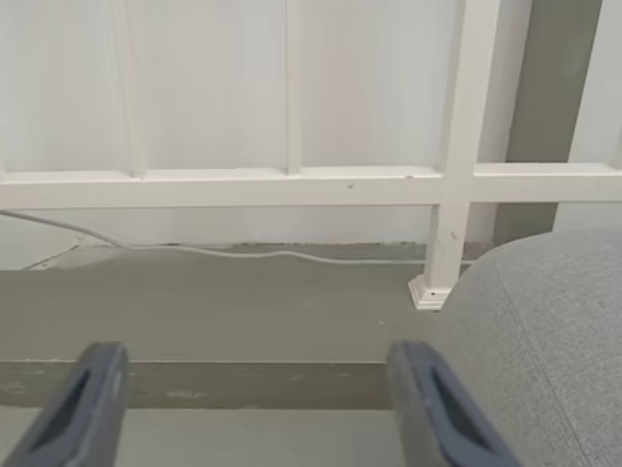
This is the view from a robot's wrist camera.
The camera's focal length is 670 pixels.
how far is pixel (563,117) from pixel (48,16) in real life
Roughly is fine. 76 centimetres.
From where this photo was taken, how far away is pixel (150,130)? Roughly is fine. 105 centimetres.
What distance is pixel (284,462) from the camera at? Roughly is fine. 74 centimetres.
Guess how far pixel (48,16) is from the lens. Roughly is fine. 97 centimetres.
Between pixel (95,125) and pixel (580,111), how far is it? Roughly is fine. 72 centimetres.
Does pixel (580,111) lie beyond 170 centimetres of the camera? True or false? False.
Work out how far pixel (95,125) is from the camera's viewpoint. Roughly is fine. 104 centimetres.
